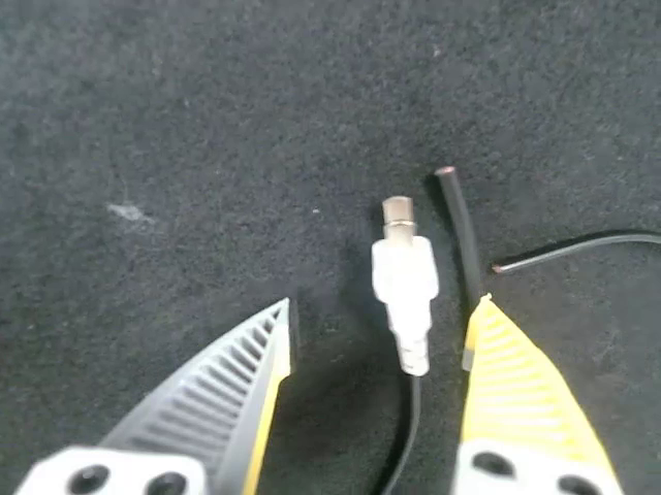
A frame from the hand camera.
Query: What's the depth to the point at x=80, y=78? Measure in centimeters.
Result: 10.3 centimeters.
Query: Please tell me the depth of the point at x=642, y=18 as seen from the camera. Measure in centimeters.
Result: 13.4 centimeters.
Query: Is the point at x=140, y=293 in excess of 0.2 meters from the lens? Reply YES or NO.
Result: NO.
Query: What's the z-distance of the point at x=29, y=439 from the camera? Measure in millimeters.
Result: 127 millimeters.
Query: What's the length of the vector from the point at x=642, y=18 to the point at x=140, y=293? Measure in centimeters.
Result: 16.0 centimeters.
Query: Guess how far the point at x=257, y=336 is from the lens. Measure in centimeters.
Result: 11.4 centimeters.
